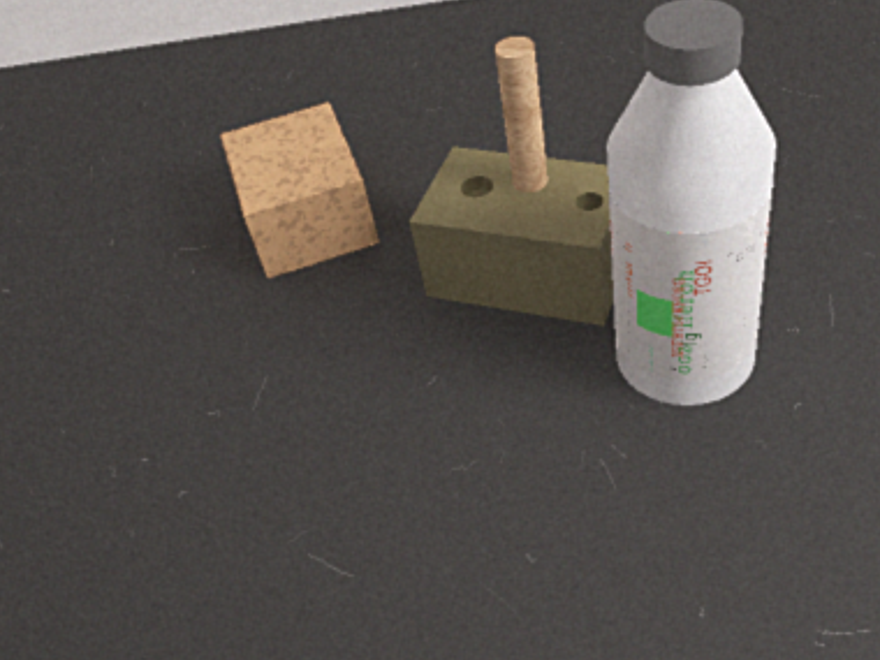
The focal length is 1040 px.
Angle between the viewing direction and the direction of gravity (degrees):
45°
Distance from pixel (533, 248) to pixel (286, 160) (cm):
13.8 cm
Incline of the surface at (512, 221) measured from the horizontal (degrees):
0°
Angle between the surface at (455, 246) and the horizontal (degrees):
90°
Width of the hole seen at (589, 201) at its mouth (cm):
1.2 cm
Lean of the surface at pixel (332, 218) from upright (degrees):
0°
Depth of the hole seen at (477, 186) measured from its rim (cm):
0.7 cm
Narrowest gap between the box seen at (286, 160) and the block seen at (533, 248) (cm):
3.6 cm
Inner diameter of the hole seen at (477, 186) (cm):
1.5 cm
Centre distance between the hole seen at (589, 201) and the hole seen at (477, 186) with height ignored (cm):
5.1 cm
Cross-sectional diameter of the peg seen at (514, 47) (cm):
1.5 cm
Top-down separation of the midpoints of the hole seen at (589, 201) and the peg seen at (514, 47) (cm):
3.0 cm
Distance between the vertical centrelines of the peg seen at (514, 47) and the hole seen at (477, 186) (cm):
2.3 cm
